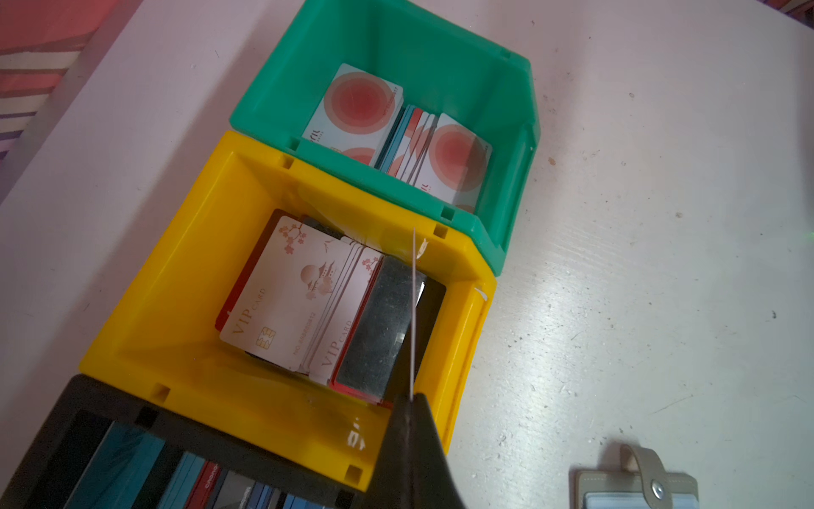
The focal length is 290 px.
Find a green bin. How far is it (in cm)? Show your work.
Pixel: (462, 76)
Endpoints: (281, 38), (527, 176)
Size in the image = √((527 - 281)² + (176 - 38)²) = 282 px
Real size ≈ 18.2 cm
Depth = focal length · real size / size in the image = 290 · 18.2 / 282 = 18.7 cm
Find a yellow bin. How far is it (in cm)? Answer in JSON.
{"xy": [159, 354], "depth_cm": 13.7}
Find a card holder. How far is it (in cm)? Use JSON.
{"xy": [642, 478], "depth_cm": 19.9}
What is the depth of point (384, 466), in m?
0.07
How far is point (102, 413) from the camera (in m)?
0.12
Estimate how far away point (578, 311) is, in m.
0.24
